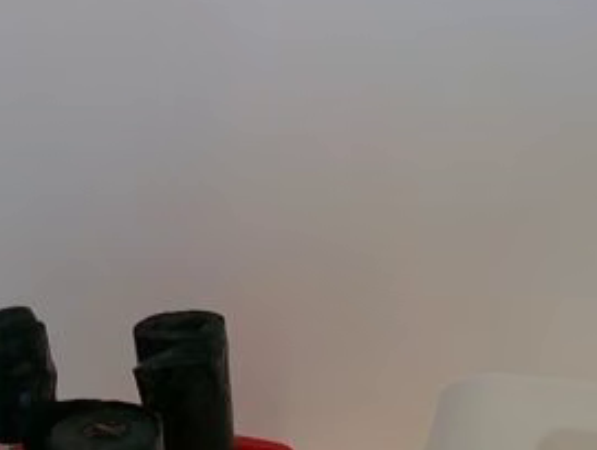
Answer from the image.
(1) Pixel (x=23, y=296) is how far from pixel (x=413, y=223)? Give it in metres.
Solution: approx. 0.293 m
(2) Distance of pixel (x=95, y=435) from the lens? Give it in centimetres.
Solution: approx. 33.0 cm
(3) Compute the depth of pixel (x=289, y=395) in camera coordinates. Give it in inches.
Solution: approx. 23.7 in
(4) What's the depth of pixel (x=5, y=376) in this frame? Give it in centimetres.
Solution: approx. 44.0 cm
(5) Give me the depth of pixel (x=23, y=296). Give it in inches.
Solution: approx. 25.0 in
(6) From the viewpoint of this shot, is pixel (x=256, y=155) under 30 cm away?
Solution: no
